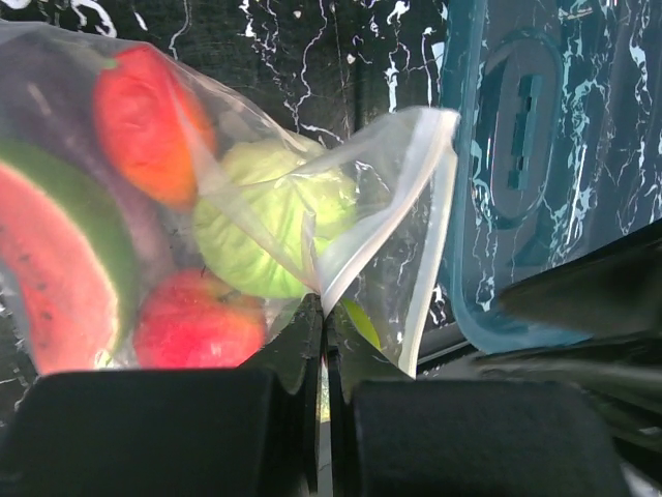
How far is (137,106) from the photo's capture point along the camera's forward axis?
244 mm

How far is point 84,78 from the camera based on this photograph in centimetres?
23.8

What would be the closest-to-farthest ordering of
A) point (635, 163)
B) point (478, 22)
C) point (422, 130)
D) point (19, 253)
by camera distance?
point (422, 130) < point (19, 253) < point (478, 22) < point (635, 163)

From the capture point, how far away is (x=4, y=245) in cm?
23.2

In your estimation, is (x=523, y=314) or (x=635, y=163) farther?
(x=635, y=163)

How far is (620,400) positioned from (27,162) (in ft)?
1.005

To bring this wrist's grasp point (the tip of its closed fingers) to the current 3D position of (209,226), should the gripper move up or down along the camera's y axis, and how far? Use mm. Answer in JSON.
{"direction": "up", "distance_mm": 37}

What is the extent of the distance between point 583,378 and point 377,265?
0.774 ft

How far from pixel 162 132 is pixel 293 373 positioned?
0.220 metres

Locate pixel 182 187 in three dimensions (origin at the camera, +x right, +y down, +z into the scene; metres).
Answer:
(-0.096, -0.041, 0.258)

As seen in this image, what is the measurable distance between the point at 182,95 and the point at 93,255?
0.373ft

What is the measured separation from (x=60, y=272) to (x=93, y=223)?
0.034 m

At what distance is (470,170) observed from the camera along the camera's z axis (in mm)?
370

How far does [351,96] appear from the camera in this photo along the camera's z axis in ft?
1.017

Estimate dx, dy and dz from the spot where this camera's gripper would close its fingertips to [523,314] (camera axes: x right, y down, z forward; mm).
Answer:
(91, 9, 37)

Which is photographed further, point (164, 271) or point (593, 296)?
point (164, 271)

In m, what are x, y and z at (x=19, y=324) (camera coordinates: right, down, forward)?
(-0.203, 0.047, 0.259)

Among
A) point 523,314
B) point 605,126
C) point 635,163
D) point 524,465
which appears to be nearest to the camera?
point 524,465

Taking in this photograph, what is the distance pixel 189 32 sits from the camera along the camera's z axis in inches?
10.17

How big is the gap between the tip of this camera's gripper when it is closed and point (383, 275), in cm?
22.5

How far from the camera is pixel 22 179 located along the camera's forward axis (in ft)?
0.743

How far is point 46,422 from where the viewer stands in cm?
3.2

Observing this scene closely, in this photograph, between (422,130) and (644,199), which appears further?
(644,199)

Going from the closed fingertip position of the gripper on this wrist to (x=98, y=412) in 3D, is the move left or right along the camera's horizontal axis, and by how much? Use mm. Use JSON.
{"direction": "left", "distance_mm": 17}

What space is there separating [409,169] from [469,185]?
0.243 m

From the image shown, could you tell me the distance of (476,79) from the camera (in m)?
0.346

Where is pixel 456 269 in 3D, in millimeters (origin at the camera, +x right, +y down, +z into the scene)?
(92, 13, 298)
